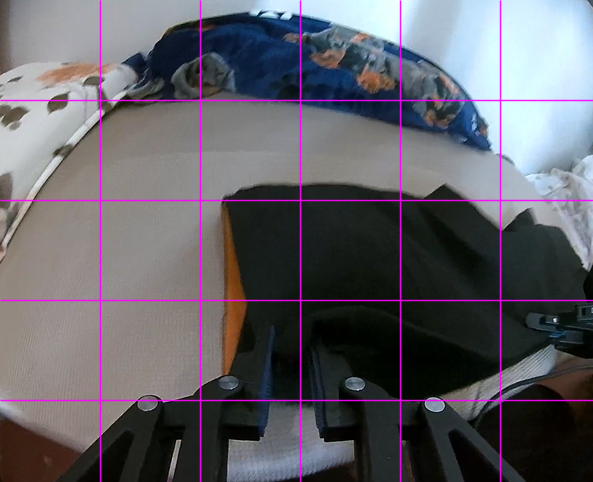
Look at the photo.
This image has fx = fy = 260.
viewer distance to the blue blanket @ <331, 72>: 0.421 meters.
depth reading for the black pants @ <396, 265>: 0.181 meters.
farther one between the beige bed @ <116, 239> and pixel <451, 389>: The beige bed @ <116, 239>.
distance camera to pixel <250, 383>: 0.074 meters.
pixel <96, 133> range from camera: 0.305 meters.
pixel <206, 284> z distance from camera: 0.185 meters.
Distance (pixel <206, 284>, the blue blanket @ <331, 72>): 0.441 meters.
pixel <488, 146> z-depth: 0.602 meters.
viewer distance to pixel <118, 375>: 0.125 meters.
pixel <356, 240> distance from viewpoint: 0.188 meters.
